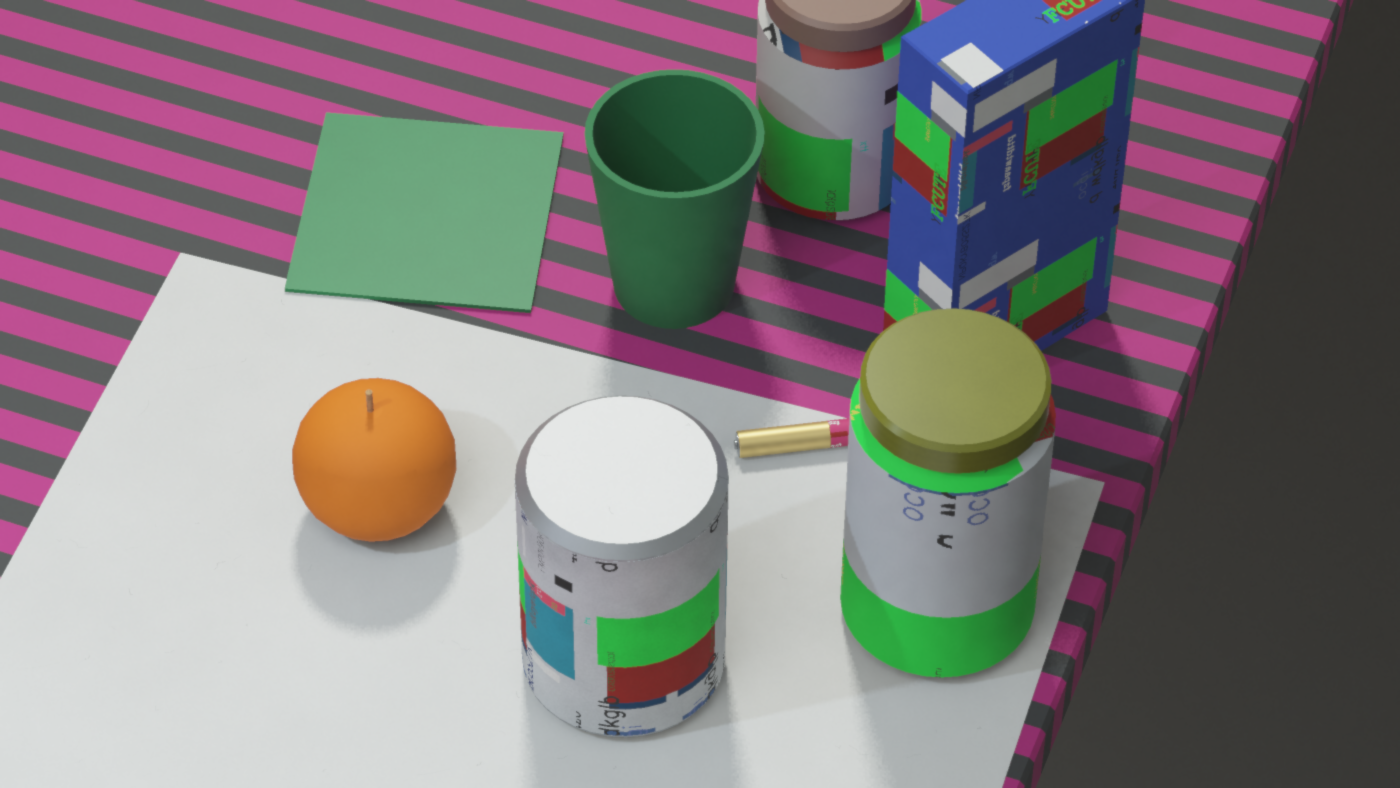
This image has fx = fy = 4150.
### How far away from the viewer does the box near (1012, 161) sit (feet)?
~5.0 ft

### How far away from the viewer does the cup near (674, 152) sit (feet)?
~5.3 ft

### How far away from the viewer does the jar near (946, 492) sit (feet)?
~4.7 ft

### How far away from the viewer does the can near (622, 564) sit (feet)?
~4.6 ft

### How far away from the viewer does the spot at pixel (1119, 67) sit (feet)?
~5.0 ft

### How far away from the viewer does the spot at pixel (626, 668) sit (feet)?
~4.8 ft

